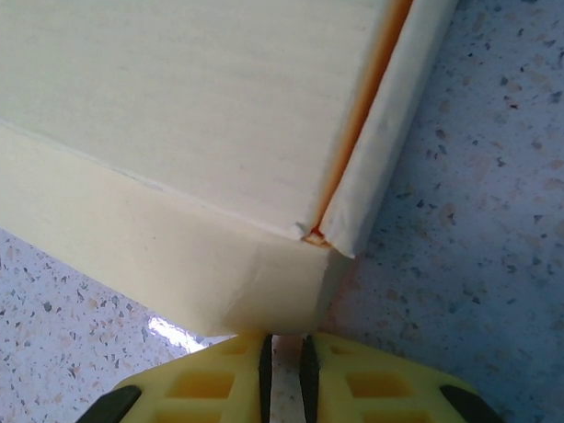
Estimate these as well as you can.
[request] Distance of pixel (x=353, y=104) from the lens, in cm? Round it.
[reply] 6 cm.
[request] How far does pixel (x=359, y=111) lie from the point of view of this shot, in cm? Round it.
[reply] 6 cm.
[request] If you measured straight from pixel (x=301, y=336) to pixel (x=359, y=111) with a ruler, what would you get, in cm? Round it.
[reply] 6 cm.
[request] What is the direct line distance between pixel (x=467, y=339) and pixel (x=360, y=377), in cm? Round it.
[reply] 3 cm.
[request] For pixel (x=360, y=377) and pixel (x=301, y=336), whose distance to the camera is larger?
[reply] Pixel (x=301, y=336).
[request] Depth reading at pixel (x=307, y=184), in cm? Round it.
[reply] 6 cm.
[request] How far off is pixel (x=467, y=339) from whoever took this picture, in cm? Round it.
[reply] 8 cm.
